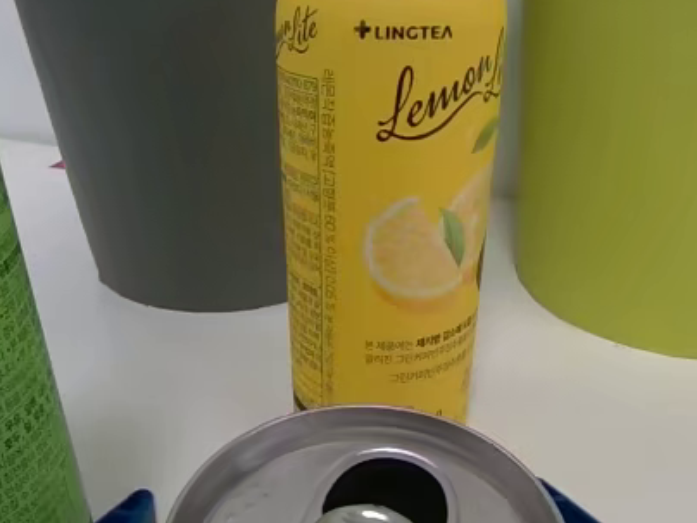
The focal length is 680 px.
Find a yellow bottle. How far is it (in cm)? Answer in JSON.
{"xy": [389, 47], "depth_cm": 16.1}
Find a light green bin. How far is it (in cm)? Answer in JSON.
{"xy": [639, 176], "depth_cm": 27.9}
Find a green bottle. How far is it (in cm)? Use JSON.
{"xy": [4, 480], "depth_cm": 14.8}
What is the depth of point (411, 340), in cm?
20.3
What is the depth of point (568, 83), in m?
0.286
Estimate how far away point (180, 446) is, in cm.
25.9
